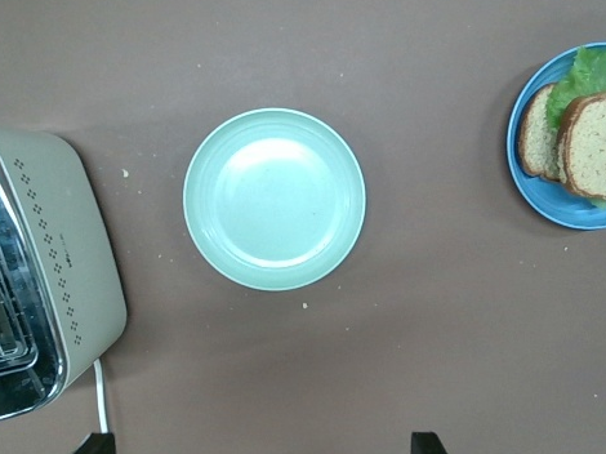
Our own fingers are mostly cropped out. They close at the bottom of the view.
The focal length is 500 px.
<question>How far is it, along the gripper's heading, from the fingertips to the toaster at x=1, y=294? Tell me briefly.</question>
<answer>The toaster at x=1, y=294 is 23.3 cm ahead.</answer>
<question>In this wrist-cam shot, is the toaster at x=1, y=294 on the left or the right side of the fingers? Tell me briefly.</question>
<answer>Left.</answer>
